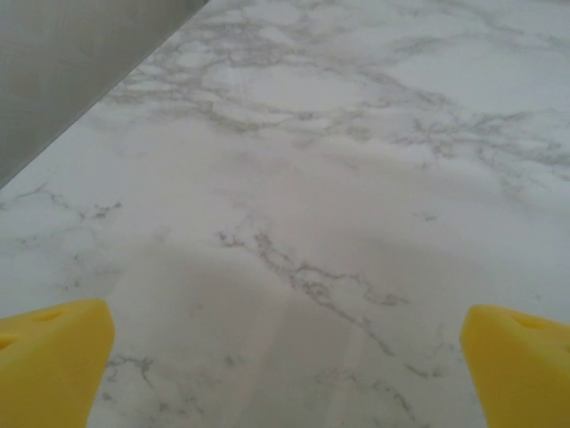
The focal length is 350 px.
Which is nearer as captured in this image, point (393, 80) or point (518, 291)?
point (518, 291)

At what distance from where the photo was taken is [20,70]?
9.97 inches

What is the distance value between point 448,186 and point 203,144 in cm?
15.1

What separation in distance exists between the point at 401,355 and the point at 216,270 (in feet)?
0.302

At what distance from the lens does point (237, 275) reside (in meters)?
0.170

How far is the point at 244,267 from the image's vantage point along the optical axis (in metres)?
0.172

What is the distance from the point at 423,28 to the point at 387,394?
11.50 inches

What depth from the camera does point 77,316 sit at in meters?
0.081

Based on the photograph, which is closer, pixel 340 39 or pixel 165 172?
pixel 165 172

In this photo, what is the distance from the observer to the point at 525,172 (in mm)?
199

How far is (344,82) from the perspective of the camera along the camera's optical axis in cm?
25.7

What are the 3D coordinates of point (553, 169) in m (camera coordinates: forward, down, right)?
(0.199, -0.025, 0.157)

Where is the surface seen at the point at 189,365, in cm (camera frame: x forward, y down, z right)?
(14.6, 6.4, -4.0)

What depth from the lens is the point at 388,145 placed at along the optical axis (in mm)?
217

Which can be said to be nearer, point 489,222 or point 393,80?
point 489,222

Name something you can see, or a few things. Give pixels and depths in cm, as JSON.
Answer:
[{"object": "worktop", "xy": [312, 160], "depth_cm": 21.2}]

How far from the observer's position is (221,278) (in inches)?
6.65

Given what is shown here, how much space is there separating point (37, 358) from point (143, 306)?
9.6 centimetres
